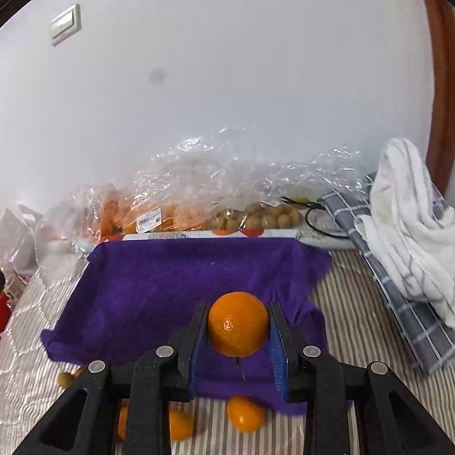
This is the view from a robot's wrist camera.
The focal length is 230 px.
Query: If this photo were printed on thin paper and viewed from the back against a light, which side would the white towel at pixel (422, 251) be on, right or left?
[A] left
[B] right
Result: [A]
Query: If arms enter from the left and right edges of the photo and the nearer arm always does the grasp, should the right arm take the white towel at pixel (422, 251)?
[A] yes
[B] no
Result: [A]
